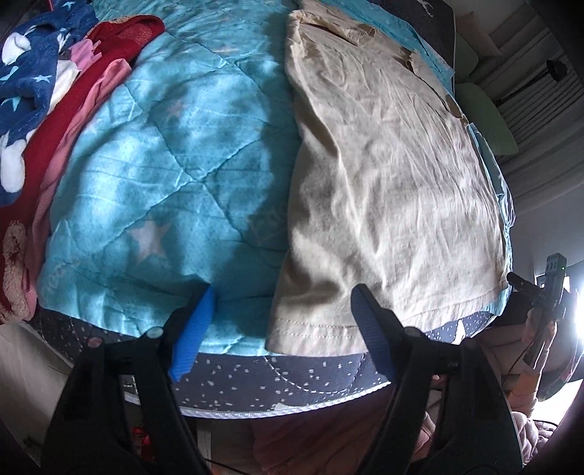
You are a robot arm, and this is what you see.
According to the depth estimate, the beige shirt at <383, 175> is 15.1 cm from the camera.
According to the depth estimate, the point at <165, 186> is 11.7 cm from the camera.
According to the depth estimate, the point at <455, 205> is 18.8 cm from the camera.
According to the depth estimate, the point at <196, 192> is 11.9 cm from the camera.
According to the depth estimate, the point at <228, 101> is 14.0 cm from the camera.
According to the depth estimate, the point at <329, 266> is 10.9 cm from the camera.
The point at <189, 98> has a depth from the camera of 13.4 cm.
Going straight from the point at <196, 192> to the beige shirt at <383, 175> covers 12.9 cm.
